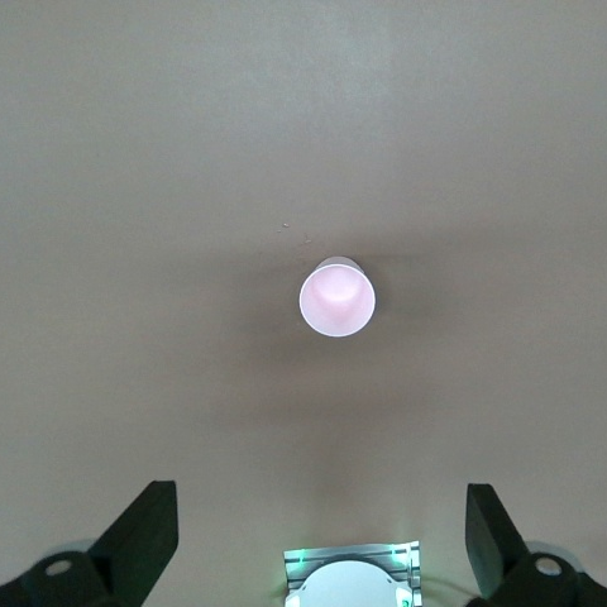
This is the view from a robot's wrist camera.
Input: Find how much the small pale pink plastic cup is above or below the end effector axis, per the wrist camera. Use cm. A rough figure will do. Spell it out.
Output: four centimetres up
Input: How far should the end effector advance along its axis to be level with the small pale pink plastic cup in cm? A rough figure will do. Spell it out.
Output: thirty-eight centimetres
